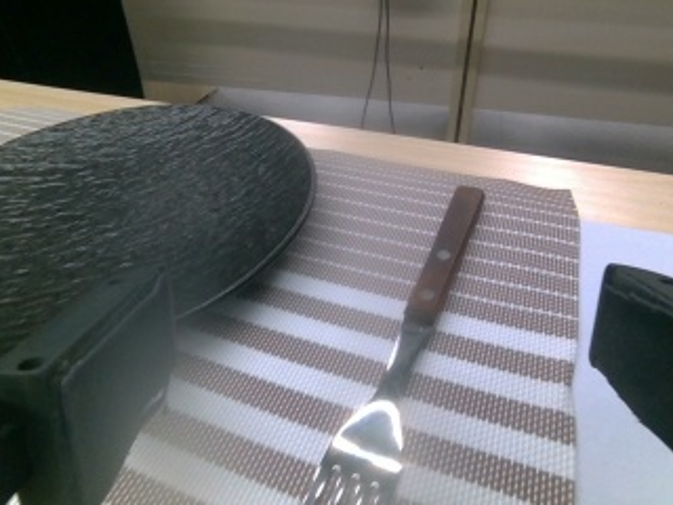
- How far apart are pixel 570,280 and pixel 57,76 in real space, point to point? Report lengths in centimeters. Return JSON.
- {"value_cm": 112.7}
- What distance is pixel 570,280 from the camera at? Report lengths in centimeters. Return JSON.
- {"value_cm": 20.0}
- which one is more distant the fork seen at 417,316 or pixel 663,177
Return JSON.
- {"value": "pixel 663,177"}
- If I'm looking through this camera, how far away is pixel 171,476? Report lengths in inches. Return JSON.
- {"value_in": 5.7}
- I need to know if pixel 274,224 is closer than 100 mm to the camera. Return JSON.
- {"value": false}
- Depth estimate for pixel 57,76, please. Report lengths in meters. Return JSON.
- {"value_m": 0.987}
